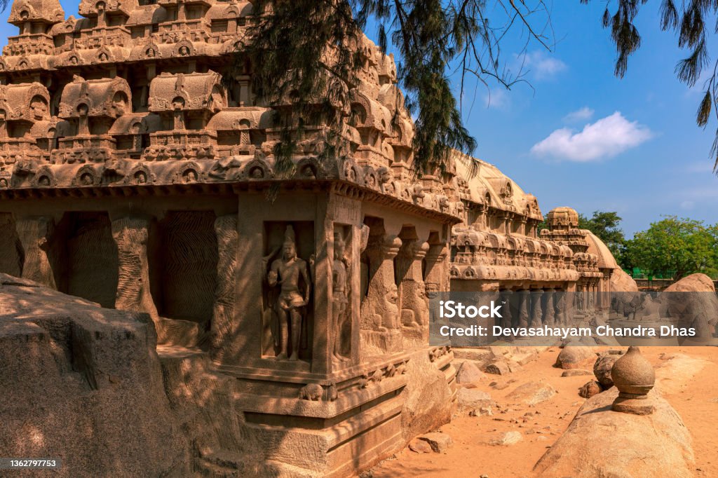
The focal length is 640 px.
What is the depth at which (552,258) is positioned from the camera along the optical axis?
2683 centimetres

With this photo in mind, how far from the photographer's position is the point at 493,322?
2084cm

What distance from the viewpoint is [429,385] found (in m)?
10.7

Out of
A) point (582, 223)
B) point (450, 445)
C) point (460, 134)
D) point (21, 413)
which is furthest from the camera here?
point (582, 223)

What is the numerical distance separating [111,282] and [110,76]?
147 inches

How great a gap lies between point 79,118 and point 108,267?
7.69ft

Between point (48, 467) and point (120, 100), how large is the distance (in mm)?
6872

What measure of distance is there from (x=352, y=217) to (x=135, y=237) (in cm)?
293

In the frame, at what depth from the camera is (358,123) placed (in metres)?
9.38

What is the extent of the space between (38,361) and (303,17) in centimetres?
411

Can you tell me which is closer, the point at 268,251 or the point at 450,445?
the point at 268,251

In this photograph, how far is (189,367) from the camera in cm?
735

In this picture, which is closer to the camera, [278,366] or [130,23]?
[278,366]

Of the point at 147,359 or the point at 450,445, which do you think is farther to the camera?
the point at 450,445

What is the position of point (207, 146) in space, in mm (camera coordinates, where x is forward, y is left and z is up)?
(8930, 2121, 1304)

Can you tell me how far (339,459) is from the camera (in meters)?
7.69

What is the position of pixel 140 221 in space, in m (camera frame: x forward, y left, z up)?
(8.50, 2.92, 0.23)

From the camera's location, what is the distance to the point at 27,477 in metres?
4.36

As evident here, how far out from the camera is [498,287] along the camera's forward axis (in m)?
19.7

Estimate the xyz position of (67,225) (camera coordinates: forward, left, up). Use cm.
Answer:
(948, 434, 20)

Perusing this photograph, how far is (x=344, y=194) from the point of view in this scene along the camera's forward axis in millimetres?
7906

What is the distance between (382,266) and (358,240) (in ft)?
6.78

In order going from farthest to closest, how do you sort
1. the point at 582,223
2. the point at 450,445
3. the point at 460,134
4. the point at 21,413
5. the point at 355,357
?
1. the point at 582,223
2. the point at 450,445
3. the point at 355,357
4. the point at 460,134
5. the point at 21,413
